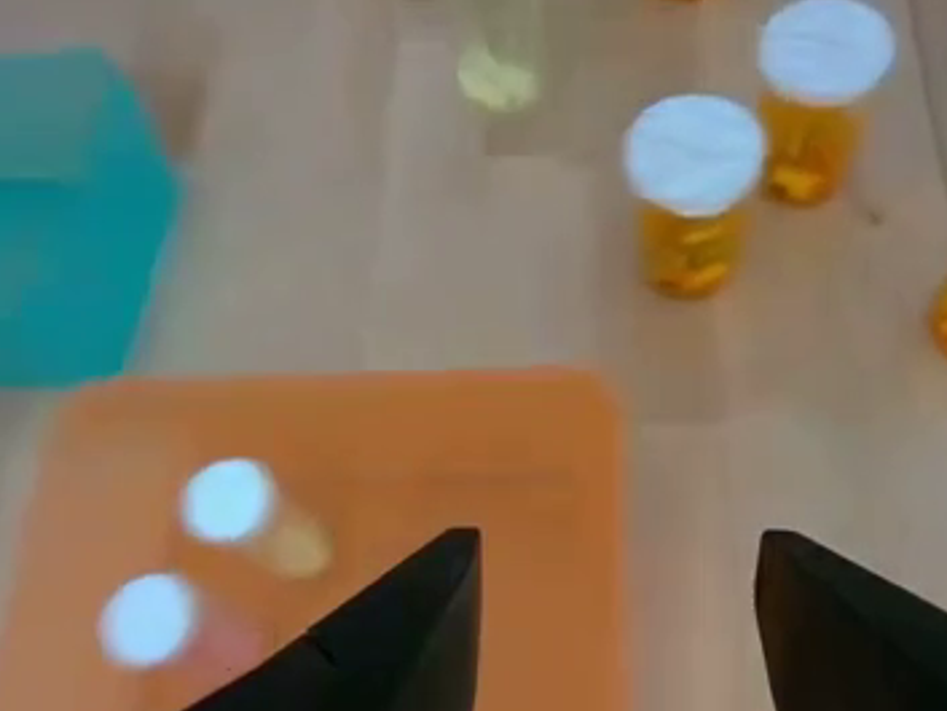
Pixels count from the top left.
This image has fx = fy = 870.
Which direction, left or right, would the round white cap at (827, 44) travel in this view if relocated farther from the gripper on the same side?
Options: right | left
right

Which half of the picture (left or right) would you mask so that the round white cap at (827, 44) disappears?
Options: right | left
right

